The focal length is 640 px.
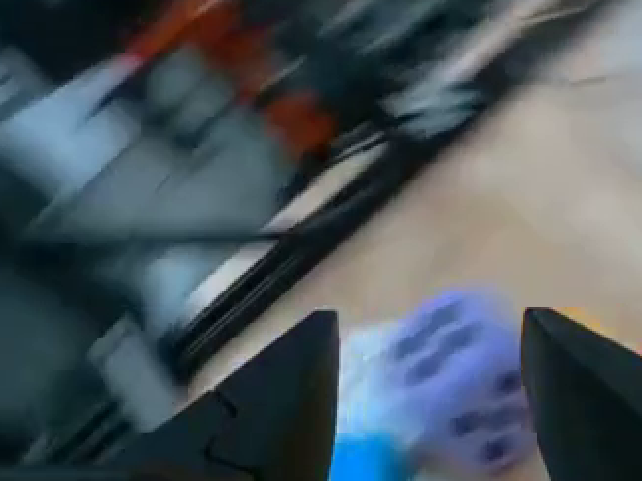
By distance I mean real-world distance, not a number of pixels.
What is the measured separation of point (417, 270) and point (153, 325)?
0.33 m

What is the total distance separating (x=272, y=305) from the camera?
0.73 m

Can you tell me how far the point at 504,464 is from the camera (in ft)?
1.21

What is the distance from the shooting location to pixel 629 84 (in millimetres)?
533

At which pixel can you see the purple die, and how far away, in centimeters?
(452,383), 34.4 centimeters

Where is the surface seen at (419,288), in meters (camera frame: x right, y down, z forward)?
(0.087, 0.041, 0.557)

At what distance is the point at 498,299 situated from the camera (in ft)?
1.56

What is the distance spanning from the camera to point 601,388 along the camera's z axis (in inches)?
2.89

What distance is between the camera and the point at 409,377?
36.8cm

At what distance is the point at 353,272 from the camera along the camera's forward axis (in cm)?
65.3

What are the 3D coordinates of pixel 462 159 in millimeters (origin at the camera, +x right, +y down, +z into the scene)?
(146, -83, 647)

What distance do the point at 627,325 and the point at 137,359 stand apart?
1.656 feet

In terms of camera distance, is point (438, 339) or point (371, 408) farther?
point (371, 408)

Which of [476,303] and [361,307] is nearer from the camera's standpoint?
[476,303]

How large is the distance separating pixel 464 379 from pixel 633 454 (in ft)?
0.93

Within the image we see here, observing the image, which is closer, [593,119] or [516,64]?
[593,119]

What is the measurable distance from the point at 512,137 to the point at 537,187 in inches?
3.65

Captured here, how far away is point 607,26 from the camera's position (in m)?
0.61
